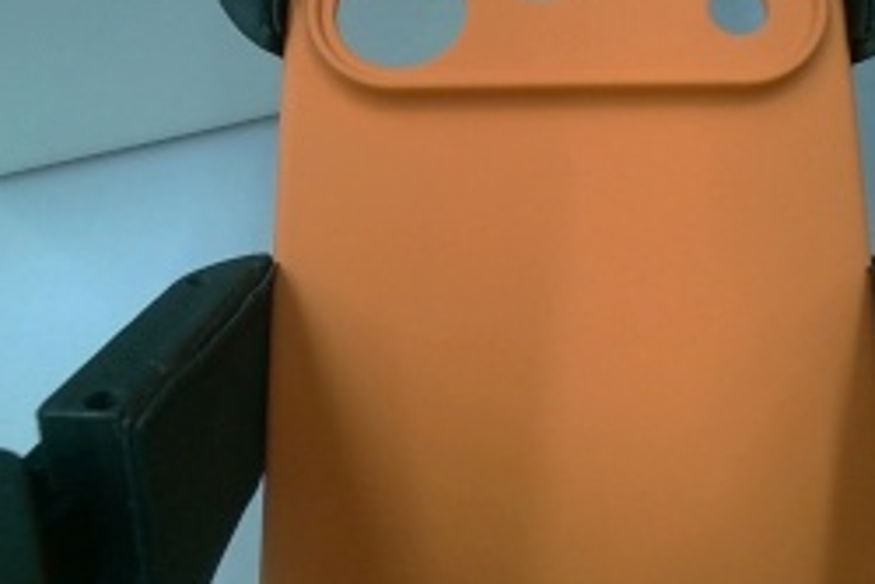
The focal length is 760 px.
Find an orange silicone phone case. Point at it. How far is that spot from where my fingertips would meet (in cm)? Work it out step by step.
Where the fingertips would meet: pixel (556, 298), depth ~ 11.2 cm
Orange silicone phone case: pixel (582, 491), depth ~ 7.9 cm
Forward = object depth - fingertip depth = 7.9 - 11.2 = -3.3 cm
Right of the fingertips ~ 0.0 cm
Down from the fingertips ~ 1.8 cm
Distance = sqrt(forward**2 + right**2 + down**2) = sqrt((-3.3)**2 + 0.0**2 + 1.8**2) = 3.8 cm
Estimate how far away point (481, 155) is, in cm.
8.6
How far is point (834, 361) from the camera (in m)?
0.082
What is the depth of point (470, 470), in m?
0.079
